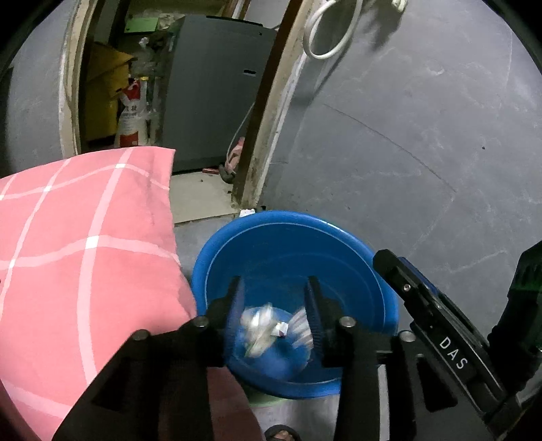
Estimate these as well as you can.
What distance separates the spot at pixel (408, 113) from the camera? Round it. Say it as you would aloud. Forty centimetres.
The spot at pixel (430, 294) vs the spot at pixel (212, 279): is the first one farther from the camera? No.
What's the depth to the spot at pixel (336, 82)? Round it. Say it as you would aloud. Fifty-six centimetres.
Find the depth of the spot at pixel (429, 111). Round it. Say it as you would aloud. Thirty-five centimetres.
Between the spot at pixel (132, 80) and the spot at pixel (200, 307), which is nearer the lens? The spot at pixel (200, 307).
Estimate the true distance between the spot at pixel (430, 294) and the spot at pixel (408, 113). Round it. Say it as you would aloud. Fifty-four centimetres.
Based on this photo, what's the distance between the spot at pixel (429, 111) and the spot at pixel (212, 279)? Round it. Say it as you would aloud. Sixty-one centimetres.
